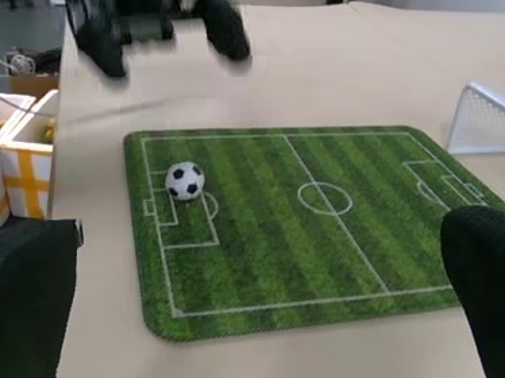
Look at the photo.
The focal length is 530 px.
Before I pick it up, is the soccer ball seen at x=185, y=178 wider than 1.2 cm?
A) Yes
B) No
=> A)
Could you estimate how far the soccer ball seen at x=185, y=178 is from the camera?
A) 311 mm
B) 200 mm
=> A)
